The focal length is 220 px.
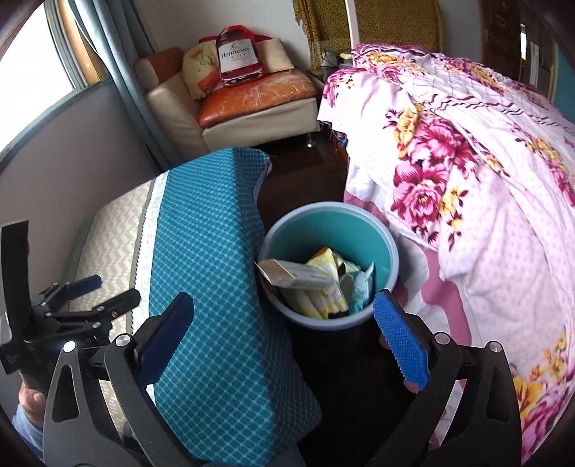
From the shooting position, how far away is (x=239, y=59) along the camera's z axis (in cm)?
101.0

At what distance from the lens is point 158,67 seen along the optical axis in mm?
795

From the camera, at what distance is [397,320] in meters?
0.081

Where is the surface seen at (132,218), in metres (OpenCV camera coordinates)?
(-0.372, -0.032, 0.451)

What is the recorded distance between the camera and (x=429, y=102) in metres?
0.349

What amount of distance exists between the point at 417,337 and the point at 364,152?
45.5 cm

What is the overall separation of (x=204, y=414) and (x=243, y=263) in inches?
8.77

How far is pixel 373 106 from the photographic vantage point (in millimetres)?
413

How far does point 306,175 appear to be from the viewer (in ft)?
3.902

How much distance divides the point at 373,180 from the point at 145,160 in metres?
1.216

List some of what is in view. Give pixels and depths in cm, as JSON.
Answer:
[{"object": "dark floor", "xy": [306, 172], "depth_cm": 120.1}, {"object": "flat grey cardboard box", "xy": [291, 275], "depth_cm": 31.3}, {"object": "orange seat", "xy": [252, 93], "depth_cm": 99.7}, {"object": "pink floral quilt", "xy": [467, 172], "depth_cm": 23.0}, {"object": "bottle-shaped red cushion", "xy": [239, 58], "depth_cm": 100.7}]

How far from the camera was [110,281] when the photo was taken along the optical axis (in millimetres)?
353

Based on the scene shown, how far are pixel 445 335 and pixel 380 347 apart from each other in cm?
51.1

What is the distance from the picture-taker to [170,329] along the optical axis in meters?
0.080

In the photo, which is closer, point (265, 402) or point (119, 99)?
point (265, 402)

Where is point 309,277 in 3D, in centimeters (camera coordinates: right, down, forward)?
(4.1, 7.1, 33.8)

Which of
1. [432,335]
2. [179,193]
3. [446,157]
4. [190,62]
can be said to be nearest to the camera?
[432,335]

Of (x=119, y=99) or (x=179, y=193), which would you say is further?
(x=119, y=99)
